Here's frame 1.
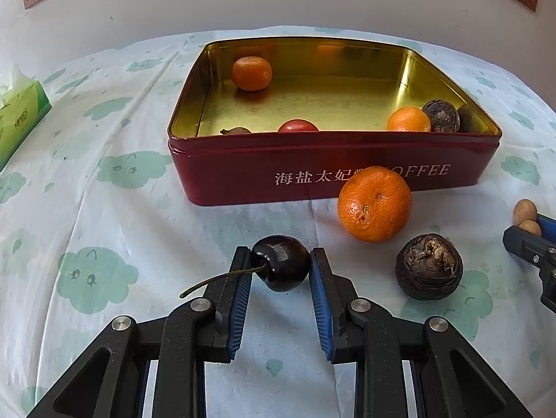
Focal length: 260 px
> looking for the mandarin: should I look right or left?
right
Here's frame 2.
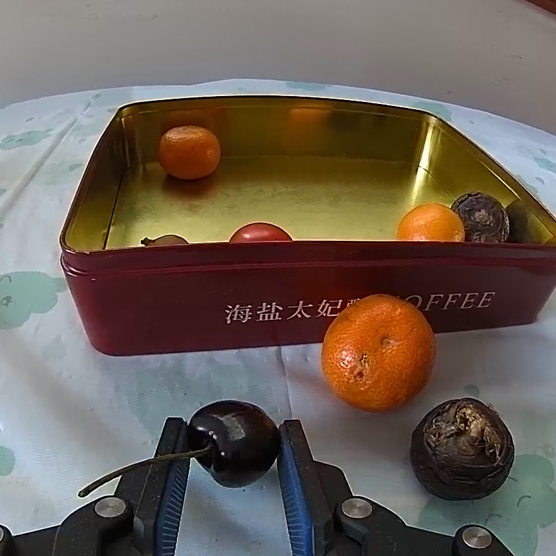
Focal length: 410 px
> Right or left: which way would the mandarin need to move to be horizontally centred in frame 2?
left
